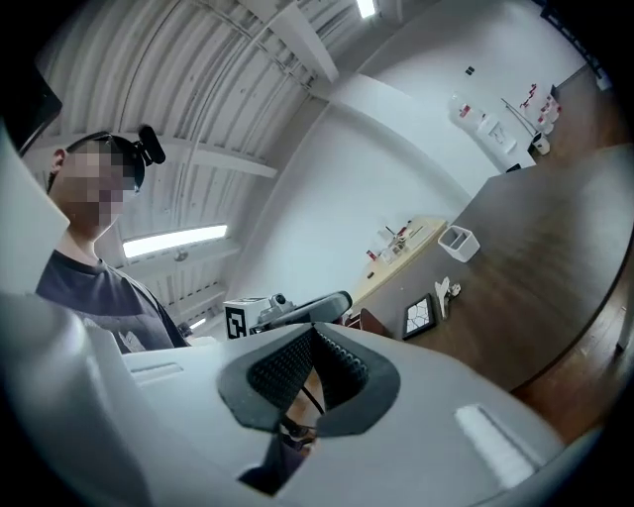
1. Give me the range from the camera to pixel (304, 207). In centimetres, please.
The camera is 214.5 cm from pixel (304, 207).
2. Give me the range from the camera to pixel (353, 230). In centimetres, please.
Around 195.5 cm.
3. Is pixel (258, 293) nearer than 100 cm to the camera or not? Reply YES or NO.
NO
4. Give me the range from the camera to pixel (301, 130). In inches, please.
About 70.1 in.
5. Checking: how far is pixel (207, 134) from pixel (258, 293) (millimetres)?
Looks like 2893 mm.
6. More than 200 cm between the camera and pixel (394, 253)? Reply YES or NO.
NO
